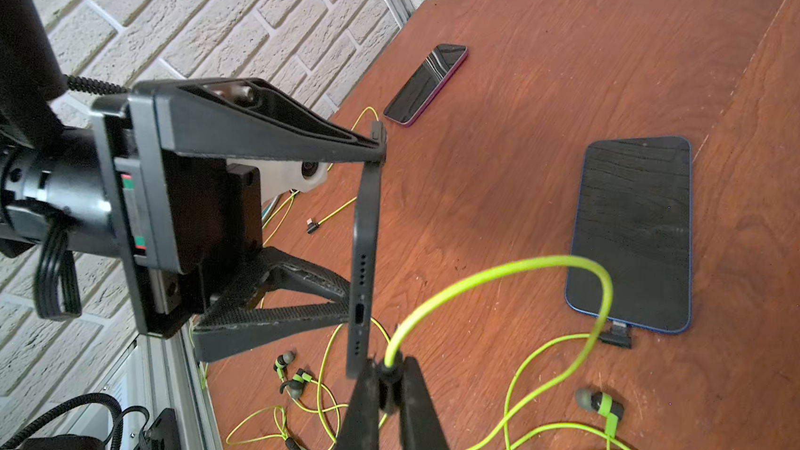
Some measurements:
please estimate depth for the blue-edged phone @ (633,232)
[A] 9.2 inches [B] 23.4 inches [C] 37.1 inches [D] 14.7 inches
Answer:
A
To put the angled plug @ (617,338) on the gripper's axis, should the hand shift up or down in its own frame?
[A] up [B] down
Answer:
B
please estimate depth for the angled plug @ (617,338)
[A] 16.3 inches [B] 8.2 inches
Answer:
B
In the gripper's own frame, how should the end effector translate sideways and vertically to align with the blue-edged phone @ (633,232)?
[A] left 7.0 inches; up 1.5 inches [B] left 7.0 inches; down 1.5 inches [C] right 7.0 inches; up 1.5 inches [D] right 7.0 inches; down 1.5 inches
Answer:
D
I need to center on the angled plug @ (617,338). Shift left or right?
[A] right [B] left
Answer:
A
